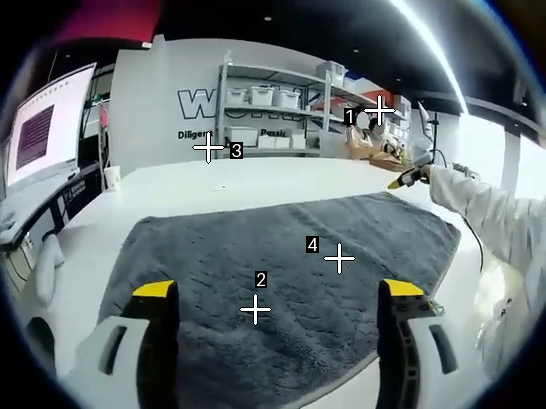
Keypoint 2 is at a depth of 15.2 centimetres.
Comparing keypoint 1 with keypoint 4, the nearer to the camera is keypoint 4.
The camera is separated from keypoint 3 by 247.4 centimetres.
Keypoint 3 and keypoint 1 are 367.4 centimetres apart.
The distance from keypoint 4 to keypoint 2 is 13.6 centimetres.
